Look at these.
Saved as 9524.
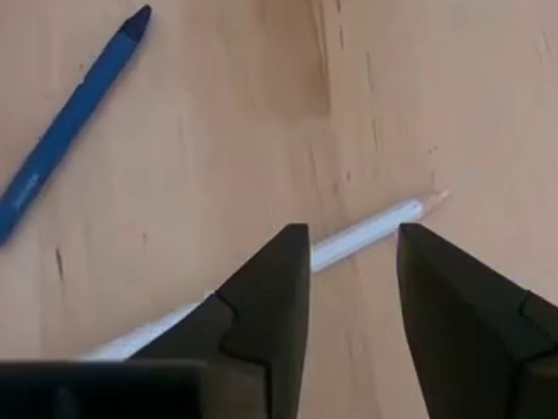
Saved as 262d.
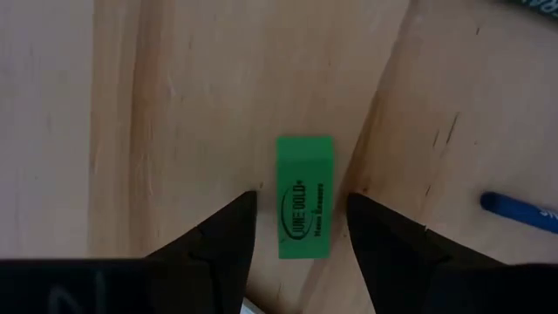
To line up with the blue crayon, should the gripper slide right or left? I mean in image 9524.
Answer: left
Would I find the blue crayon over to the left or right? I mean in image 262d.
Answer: right
